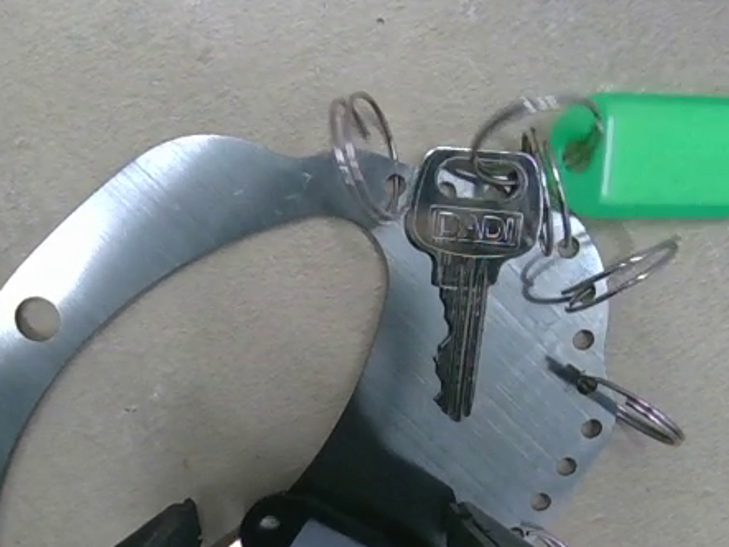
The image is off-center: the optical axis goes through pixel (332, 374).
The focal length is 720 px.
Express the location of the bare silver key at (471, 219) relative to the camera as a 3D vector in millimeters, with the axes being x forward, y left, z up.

139, -27, 30

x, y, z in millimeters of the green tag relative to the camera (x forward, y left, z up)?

128, -63, 39

